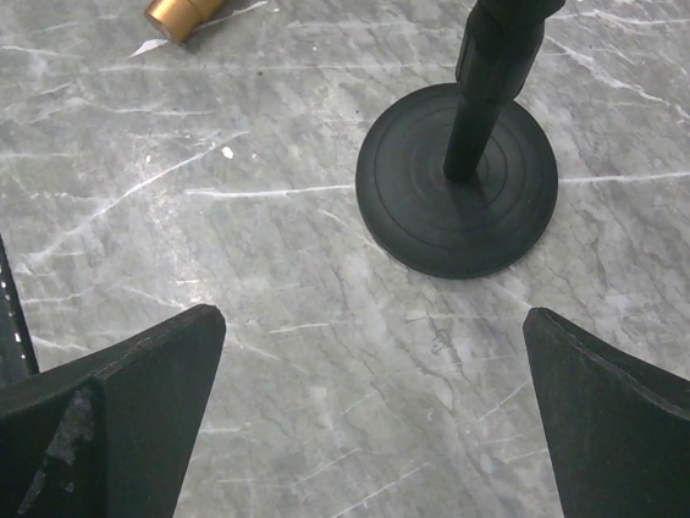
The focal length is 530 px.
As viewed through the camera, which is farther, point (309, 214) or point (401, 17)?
point (401, 17)

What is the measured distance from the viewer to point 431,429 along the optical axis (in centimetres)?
26.4

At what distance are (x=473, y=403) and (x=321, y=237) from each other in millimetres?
118

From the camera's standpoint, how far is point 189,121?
0.315 m

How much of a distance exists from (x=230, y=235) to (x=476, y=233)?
134 millimetres

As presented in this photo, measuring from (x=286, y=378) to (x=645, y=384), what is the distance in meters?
0.212

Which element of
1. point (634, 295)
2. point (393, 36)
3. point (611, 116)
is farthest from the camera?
point (393, 36)

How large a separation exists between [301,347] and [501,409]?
10.7cm

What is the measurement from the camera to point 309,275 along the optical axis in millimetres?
288

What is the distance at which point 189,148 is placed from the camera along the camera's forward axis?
0.311m

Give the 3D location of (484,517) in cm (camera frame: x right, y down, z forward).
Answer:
(6.8, 12.6, 25.3)

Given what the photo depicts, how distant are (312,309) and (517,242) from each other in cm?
11.3

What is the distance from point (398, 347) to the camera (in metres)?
0.275

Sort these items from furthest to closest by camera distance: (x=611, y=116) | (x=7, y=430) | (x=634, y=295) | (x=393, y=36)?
(x=393, y=36) → (x=611, y=116) → (x=634, y=295) → (x=7, y=430)

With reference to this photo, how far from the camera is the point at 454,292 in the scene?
278 mm

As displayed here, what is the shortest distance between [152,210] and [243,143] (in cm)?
6.3

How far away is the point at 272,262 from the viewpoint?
29.1cm

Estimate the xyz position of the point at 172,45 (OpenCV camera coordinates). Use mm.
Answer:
(-103, -129, 327)

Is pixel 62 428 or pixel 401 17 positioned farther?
pixel 401 17

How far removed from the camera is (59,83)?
1.078ft

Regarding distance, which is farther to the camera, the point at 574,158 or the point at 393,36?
the point at 393,36

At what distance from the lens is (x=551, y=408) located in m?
0.122

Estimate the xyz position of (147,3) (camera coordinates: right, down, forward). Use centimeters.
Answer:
(-12.2, -15.8, 33.6)
